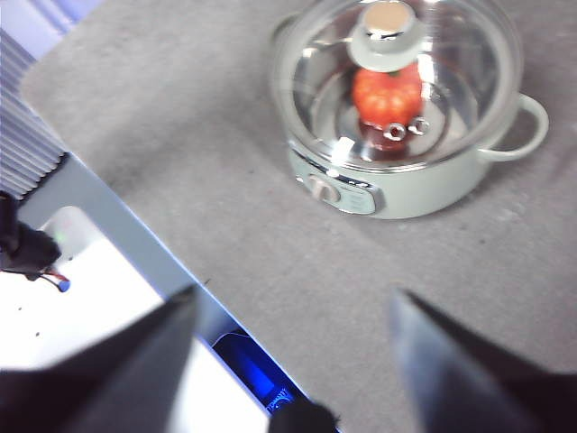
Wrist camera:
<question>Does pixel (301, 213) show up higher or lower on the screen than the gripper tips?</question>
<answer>Higher</answer>
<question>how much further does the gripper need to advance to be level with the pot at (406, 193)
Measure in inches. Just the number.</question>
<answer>10.3</answer>
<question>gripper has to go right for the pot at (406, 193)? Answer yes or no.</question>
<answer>Yes</answer>
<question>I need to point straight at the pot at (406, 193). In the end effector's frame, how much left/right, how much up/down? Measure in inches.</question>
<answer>right: 4.3, down: 2.0</answer>
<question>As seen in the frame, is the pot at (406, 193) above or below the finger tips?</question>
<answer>Above</answer>
